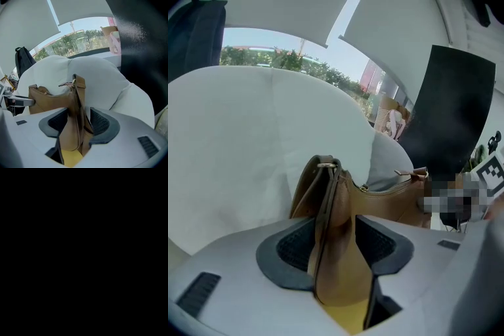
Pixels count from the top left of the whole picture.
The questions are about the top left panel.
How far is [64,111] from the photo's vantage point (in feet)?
0.29

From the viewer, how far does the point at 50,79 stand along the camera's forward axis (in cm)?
20.3

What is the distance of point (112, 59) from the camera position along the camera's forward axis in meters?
0.32

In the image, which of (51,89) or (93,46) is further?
(93,46)

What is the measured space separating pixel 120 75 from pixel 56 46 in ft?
2.58

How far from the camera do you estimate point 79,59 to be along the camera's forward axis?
0.633ft

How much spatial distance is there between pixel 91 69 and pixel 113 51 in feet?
1.28

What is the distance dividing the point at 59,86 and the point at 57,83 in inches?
0.67

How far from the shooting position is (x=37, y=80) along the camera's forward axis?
0.20 metres

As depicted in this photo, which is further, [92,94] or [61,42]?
[61,42]

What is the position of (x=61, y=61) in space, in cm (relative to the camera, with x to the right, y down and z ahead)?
(-10.4, -10.9, 20.8)

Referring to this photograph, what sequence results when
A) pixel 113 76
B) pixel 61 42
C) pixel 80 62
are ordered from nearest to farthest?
pixel 113 76 → pixel 80 62 → pixel 61 42

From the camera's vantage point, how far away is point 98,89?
0.15 m

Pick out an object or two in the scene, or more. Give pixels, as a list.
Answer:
- wide window (82,35)

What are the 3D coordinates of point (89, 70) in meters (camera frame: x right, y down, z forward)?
(0.020, -0.046, 0.167)

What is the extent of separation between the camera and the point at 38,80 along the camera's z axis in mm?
204

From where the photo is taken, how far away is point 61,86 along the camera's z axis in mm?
210

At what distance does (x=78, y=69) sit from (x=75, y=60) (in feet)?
0.16
